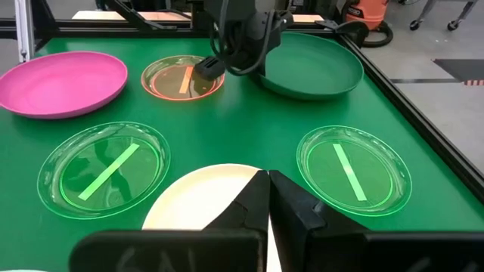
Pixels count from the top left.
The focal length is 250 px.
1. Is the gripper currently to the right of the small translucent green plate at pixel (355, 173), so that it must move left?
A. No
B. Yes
A
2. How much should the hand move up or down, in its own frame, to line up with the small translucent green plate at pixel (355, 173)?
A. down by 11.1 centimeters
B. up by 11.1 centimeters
A
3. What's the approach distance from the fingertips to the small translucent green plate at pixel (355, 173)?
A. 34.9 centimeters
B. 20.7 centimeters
B
